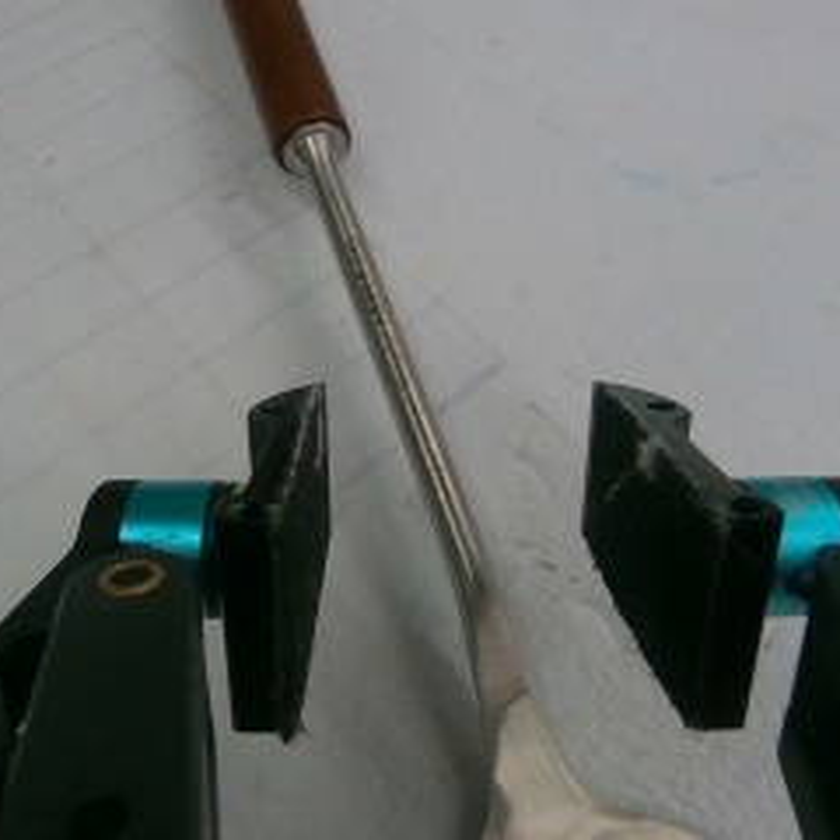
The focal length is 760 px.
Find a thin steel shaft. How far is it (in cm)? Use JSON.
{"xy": [488, 628], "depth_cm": 12.7}
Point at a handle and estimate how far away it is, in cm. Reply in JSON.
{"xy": [285, 75], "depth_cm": 15.8}
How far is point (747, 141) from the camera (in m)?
0.189
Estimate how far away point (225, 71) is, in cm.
19.4
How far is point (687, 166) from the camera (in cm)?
18.4
